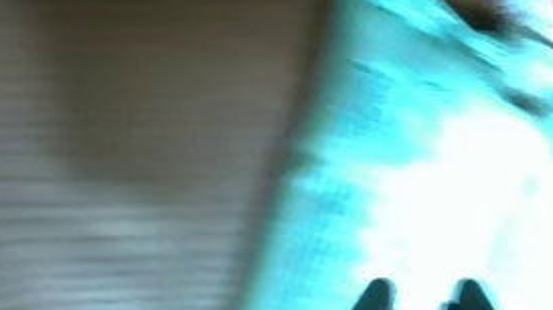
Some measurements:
| the point at (x=55, y=167) depth (from camera) (metres) | 0.157 |
| the point at (x=231, y=296) range from camera (metres) | 0.168 |
| depth reading for the point at (x=387, y=264) (metres) | 0.155 |
| the point at (x=134, y=290) z distance from camera (metres) | 0.165 |
